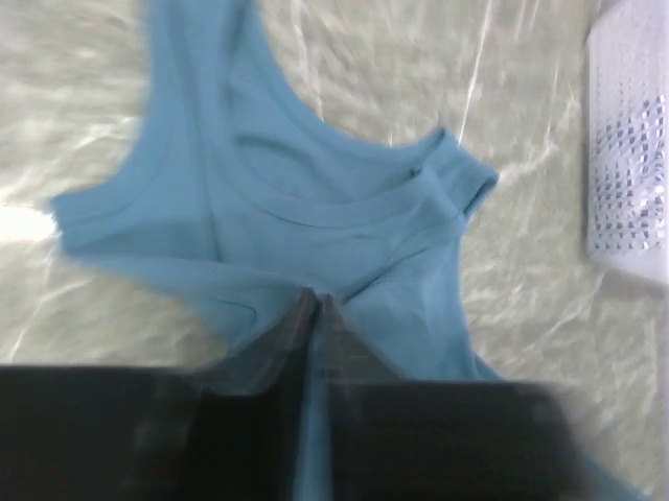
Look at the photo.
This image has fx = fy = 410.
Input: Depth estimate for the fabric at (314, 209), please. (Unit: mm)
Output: Approximately 321mm
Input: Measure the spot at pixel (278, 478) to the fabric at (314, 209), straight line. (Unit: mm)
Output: Approximately 261mm
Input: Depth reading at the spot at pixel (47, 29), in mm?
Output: Approximately 244mm
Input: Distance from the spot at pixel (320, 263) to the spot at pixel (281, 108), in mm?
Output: Approximately 122mm
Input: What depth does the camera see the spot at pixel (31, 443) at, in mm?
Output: Approximately 30mm
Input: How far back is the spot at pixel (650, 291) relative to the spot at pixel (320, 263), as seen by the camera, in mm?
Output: Approximately 213mm
